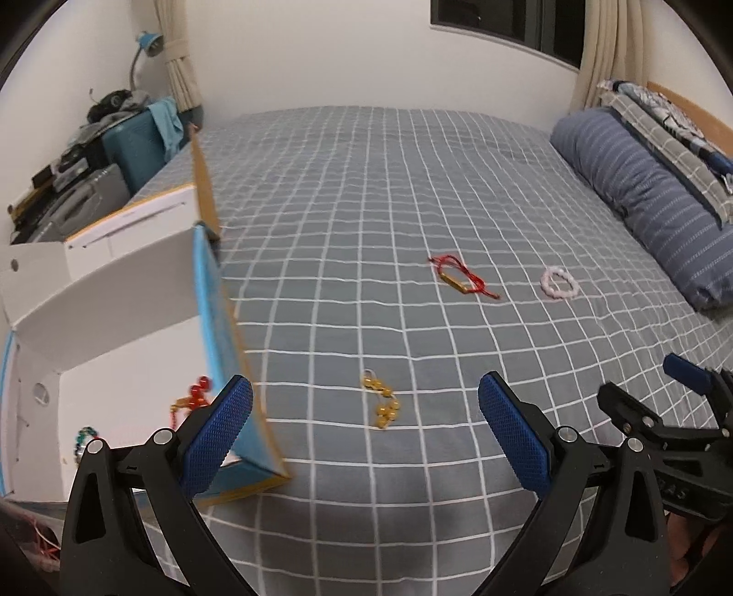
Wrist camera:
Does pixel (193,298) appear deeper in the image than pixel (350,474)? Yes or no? yes
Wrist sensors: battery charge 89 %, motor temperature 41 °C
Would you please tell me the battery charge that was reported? It's 89 %.
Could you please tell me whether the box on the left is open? Yes, it's open.
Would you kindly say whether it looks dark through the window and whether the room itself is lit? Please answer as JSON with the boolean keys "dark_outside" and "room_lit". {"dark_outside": true, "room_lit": true}
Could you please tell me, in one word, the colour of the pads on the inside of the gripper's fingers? Blue
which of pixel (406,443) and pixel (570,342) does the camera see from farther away pixel (570,342)
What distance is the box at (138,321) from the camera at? approx. 262 mm
